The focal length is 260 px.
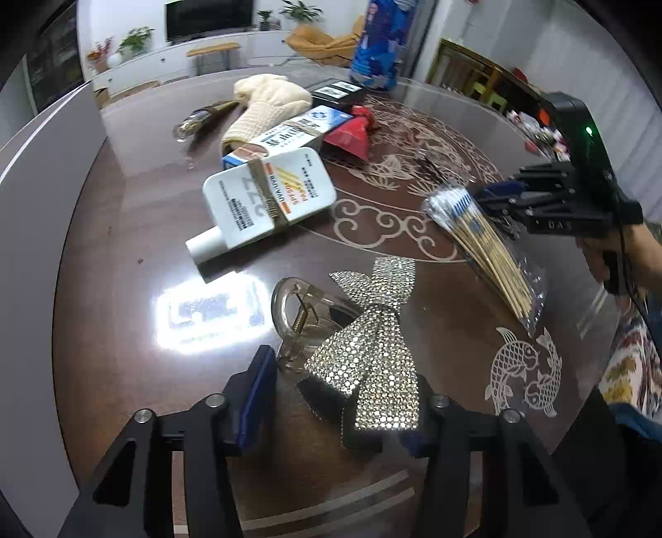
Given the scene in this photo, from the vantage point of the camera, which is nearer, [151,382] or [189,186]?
[151,382]

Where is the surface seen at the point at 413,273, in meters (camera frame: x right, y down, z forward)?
(0.042, -0.006, 0.114)

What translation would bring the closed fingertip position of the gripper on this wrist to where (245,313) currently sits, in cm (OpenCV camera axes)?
(-4.3, -1.9, 0.5)

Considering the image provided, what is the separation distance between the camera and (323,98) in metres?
0.220

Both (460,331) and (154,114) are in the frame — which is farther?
(154,114)

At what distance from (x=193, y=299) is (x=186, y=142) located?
18.1cm

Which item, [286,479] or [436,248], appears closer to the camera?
[286,479]

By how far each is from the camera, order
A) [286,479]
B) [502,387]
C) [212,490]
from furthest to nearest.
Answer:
[502,387]
[286,479]
[212,490]

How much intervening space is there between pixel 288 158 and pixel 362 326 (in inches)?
4.80

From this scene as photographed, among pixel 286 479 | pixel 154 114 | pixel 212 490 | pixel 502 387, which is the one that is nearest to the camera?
pixel 212 490

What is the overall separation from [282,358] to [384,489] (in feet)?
0.315

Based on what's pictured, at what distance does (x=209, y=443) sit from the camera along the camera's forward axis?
5.6cm

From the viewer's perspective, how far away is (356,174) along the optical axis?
205mm

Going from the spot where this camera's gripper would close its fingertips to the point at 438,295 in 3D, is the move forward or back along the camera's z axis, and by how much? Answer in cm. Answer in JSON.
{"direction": "forward", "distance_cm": 3.1}

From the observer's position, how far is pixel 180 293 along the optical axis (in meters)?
0.136

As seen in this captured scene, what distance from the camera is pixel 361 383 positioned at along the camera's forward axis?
86 millimetres

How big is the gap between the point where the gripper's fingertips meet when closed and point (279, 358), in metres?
0.023

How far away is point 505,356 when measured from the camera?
0.486 ft

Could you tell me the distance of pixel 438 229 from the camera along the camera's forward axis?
0.189 m

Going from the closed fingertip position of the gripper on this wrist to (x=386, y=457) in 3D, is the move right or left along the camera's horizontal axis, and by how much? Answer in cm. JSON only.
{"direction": "right", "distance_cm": 3.5}

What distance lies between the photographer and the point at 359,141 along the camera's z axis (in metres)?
0.199

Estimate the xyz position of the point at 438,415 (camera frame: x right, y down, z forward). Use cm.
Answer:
(3.8, 4.3, 7.1)

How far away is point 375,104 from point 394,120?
0.169 feet

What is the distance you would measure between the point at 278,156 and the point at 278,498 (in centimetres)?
20.4

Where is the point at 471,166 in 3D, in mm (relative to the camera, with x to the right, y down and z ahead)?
(190, -154, 260)

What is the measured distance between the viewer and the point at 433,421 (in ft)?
0.233
